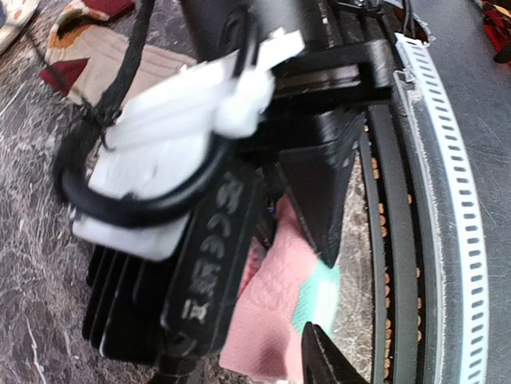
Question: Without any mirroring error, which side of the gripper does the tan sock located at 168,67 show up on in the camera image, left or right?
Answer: left

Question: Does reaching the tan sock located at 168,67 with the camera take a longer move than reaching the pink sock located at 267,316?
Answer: yes

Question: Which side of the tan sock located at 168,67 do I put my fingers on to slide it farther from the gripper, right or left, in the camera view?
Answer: right

